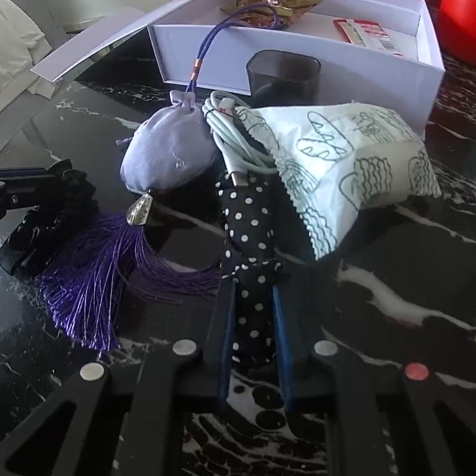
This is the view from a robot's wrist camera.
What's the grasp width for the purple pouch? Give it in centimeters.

roughly 5.8 centimeters

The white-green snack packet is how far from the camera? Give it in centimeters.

roughly 11.7 centimeters

